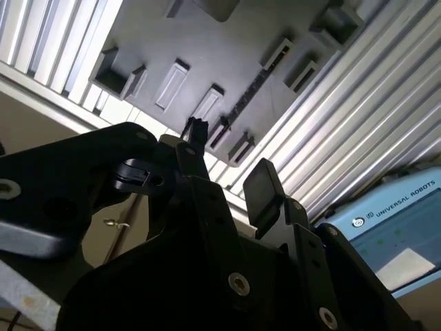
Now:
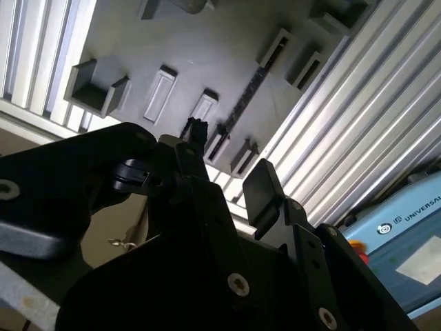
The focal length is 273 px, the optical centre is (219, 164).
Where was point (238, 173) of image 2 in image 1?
[235, 162]
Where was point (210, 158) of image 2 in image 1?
[212, 146]
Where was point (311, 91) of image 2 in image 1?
[306, 94]
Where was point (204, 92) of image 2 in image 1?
[212, 86]
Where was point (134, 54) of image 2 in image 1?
[153, 47]
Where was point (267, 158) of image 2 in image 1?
[261, 151]
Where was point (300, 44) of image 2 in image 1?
[299, 53]
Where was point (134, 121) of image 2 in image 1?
[146, 108]
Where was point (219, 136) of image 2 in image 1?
[222, 126]
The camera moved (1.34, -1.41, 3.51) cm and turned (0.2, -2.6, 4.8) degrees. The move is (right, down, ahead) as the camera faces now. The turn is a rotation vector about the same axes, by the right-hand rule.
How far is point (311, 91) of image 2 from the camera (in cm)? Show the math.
Match in image 1: (306, 94)
Lens distortion: small
With the camera's turn undone = (306, 94) rotated by (-0.2, 2.6, -4.8) degrees = (313, 86)
Disparity in y = 86 - 91 = -5 px, too small to triangulate
Depth by eye ≈ 28.1 cm
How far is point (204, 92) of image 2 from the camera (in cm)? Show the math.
Match in image 1: (212, 86)
Lens distortion: small
With the camera's turn undone = (212, 86) rotated by (-0.2, 2.6, -4.8) degrees = (218, 87)
Disparity in x = 218 - 204 = 14 px
Pixels from centre = 218 - 219 = -1 px
Depth = (focal length × move right - pixels from centre × move ahead) / disparity = (273 × 1.34 - (-1) × 3.51) / 14 = (365.82 - (-3.51)) / 14 = 369.33 / 14 = 26.4 cm
